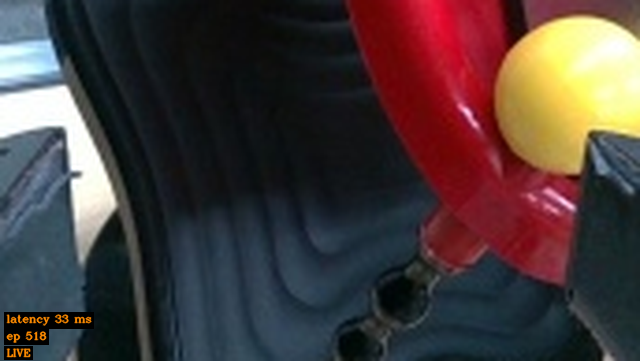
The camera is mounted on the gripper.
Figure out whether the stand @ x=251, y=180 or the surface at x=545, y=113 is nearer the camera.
surface at x=545, y=113
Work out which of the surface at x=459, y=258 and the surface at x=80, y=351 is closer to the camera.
surface at x=459, y=258
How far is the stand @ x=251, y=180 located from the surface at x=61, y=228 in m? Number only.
0.280
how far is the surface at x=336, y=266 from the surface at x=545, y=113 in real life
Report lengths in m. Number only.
0.251
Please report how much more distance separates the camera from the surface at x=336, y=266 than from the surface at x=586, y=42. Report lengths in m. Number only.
0.244
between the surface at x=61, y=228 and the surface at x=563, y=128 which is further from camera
surface at x=563, y=128
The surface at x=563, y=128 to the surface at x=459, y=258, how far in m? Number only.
0.048
